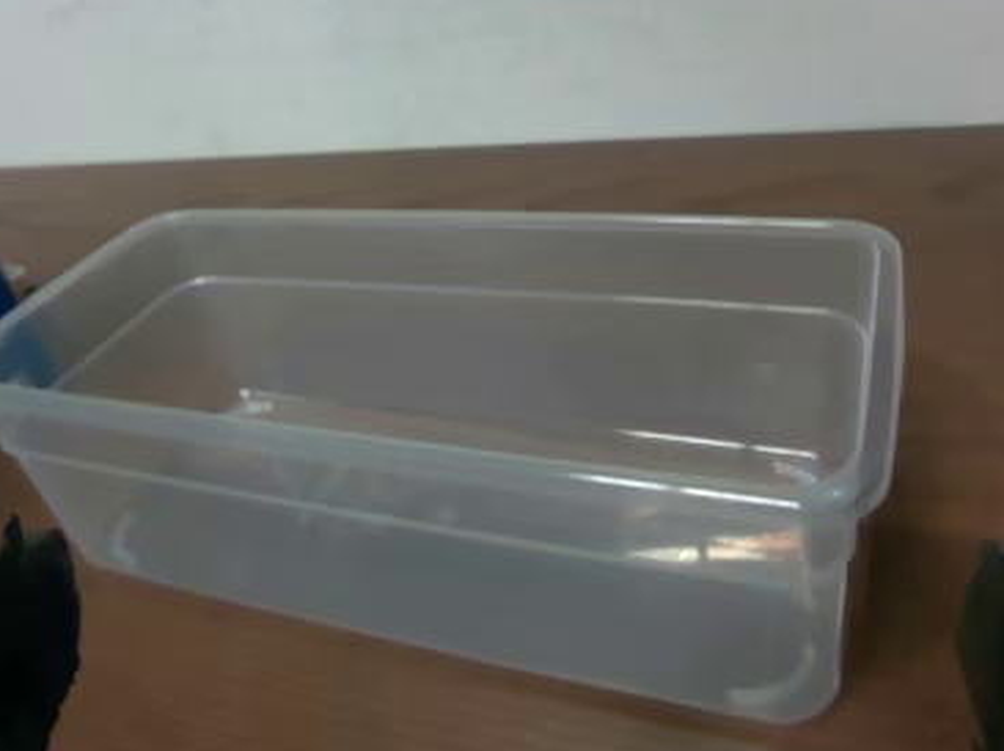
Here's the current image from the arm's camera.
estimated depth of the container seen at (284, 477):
10.3 inches
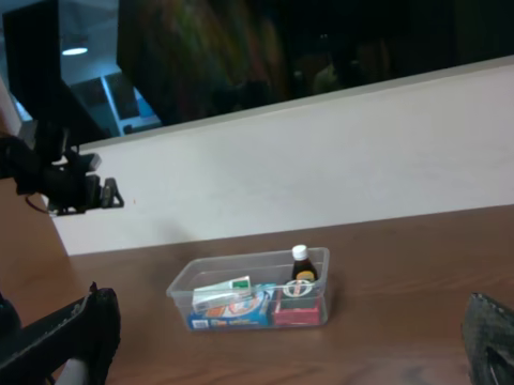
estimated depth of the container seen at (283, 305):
25.4 inches
